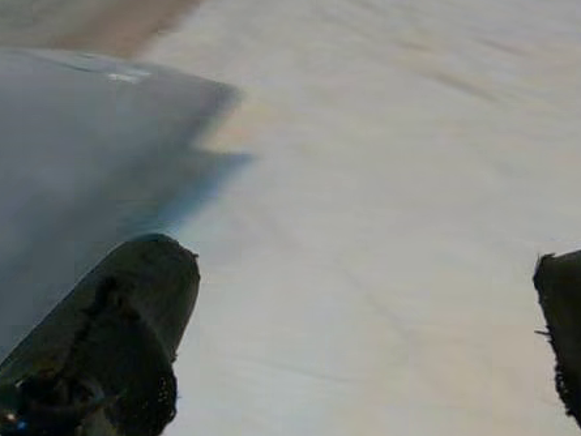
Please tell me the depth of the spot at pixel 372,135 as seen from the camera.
Around 52.2 centimetres.
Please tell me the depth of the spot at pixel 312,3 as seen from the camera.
Around 89.9 centimetres.
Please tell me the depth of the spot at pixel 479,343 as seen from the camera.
Around 30.6 centimetres.
